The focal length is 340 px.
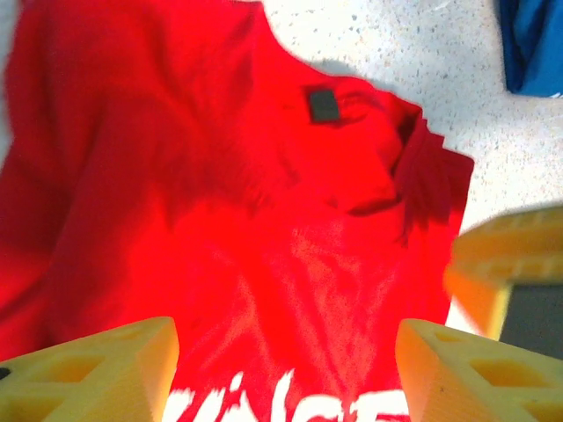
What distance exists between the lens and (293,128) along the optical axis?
0.184 metres

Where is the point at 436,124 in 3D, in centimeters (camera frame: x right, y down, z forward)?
(12.7, -7.1, 27.9)

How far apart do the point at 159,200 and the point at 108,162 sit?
2.4cm

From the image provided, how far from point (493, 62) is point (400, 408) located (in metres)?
0.324

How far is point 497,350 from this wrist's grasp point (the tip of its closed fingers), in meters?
0.050

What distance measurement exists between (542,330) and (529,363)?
0.311 feet

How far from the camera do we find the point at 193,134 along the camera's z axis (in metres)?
0.155

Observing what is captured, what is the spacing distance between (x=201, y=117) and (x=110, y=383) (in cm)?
12.2

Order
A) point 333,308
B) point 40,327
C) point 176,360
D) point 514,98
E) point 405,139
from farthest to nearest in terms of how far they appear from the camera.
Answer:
point 514,98
point 405,139
point 333,308
point 40,327
point 176,360

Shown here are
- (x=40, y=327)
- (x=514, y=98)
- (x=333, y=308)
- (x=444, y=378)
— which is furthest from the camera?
(x=514, y=98)

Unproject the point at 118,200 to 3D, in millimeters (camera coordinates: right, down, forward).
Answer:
(-63, -4, 132)

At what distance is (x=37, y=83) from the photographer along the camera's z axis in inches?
5.20

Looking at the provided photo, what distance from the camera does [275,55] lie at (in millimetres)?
185

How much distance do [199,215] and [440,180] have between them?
19.1 cm

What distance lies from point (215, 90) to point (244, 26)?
39 millimetres

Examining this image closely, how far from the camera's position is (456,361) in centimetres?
6.7

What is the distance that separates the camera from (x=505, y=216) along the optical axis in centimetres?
19.6

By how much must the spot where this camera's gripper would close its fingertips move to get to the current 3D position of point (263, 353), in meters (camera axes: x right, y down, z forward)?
(-0.010, 0.037, 0.078)

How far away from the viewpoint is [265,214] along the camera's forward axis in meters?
0.170

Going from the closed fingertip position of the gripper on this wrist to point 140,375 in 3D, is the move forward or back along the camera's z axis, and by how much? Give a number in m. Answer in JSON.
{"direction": "back", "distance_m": 0.020}

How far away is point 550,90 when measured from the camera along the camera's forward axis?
36.3 cm

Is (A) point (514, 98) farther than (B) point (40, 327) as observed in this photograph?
Yes

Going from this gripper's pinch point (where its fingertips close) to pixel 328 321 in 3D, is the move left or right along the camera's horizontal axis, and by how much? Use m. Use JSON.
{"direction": "right", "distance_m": 0.025}

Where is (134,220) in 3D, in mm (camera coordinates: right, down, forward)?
(-58, 4, 135)

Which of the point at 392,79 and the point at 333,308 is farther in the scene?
the point at 392,79

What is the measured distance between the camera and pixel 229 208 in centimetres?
16.1

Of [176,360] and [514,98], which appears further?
[514,98]
